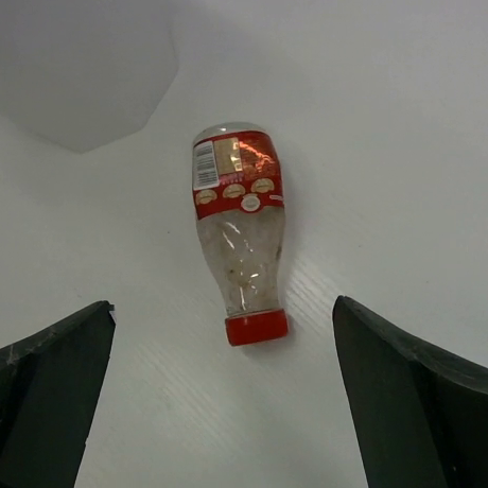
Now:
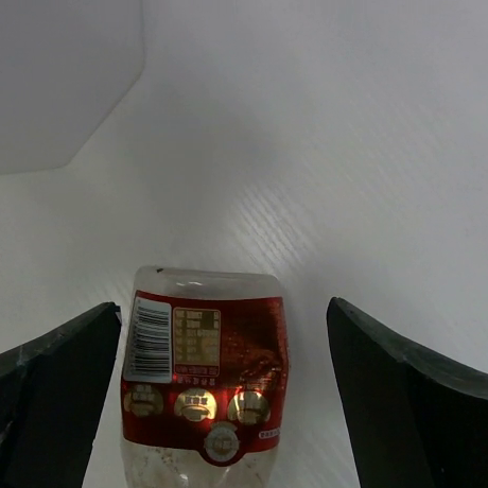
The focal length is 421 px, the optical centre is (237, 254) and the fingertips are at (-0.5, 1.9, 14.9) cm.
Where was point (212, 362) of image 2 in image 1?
[238, 169]
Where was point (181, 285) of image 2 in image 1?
[215, 132]
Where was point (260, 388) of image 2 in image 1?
[266, 175]
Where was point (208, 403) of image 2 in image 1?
[240, 188]
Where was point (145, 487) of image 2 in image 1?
[213, 239]
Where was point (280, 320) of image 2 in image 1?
[270, 144]
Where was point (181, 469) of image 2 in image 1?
[230, 220]
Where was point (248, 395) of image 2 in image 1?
[261, 180]
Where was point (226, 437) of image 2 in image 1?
[252, 199]
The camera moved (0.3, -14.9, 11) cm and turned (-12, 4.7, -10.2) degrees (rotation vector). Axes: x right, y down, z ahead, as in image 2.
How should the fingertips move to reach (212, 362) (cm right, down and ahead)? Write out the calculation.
Same point in image 1: (238, 169)
Lens distortion: small
Corrected for the turn = (238, 169) rotated by (12, -4.7, 10.2) degrees = (227, 70)
Shift in y = 70 - 362 = -292 px
Pixels from centre = 70 - 254 = -184 px
Depth = (focal length × move down - pixels from centre × move ahead) / shift = (421 × (-14.9) - (-184) × 11) / (-292) = (-6272.9 - (-2024)) / (-292) = -4248.9 / (-292) = 14.6 cm
Right of the camera = (x - centre x) × depth / focal length = (212 - 237) × 14.6 / 421 = -0.9 cm
Down from the camera = (y - centre y) × depth / focal length = (362 - 254) × 14.6 / 421 = 3.7 cm
Offset = (right, down, depth) - fingertips = (-0.9, 3.7, 14.6) - (-0.5, 1.9, 14.9) = (-0.4, 1.8, -0.3) cm
Between the fingers? yes
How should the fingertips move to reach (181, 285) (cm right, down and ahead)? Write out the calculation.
Same point in image 1: (215, 132)
Lens distortion: small
Corrected for the turn = (215, 132) rotated by (12, -4.7, 10.2) degrees = (209, 22)
Shift in y = 22 - 285 = -263 px
Pixels from centre = 22 - 254 = -232 px
Depth = (focal length × move down - pixels from centre × move ahead) / shift = (421 × (-14.9) - (-232) × 11) / (-263) = (-6272.9 - (-2552)) / (-263) = -3720.9 / (-263) = 14.1 cm
Right of the camera = (x - centre x) × depth / focal length = (181 - 237) × 14.1 / 421 = -1.9 cm
Down from the camera = (y - centre y) × depth / focal length = (285 - 254) × 14.1 / 421 = 1.0 cm
Offset = (right, down, depth) - fingertips = (-1.9, 1.0, 14.1) - (-0.5, 1.9, 14.9) = (-1.4, -0.9, -0.8) cm
Between the fingers? maybe
